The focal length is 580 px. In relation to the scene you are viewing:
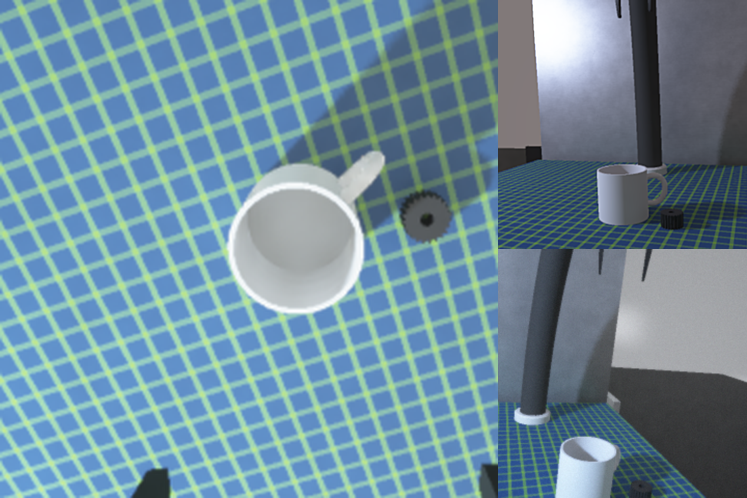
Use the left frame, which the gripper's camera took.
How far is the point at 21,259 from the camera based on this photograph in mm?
492

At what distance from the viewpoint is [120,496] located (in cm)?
54.9

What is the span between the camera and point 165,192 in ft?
1.518

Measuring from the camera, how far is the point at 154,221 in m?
0.470

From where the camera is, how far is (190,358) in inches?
19.68

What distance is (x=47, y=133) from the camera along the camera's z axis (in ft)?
1.514

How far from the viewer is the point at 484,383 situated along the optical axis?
0.474 metres
